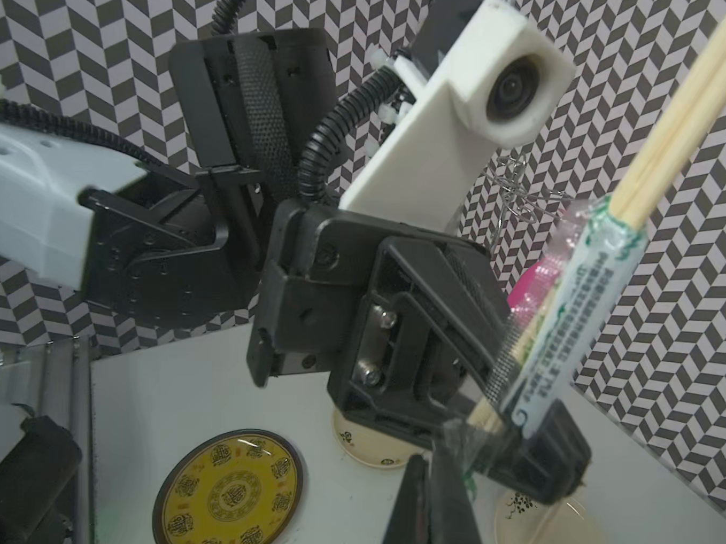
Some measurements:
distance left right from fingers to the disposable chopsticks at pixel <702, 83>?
right: 0.059 m

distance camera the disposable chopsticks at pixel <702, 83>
0.072 m

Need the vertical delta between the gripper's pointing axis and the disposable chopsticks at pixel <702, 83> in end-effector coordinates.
up: 0.087 m

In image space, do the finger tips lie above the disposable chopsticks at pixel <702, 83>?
no

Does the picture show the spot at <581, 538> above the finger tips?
no

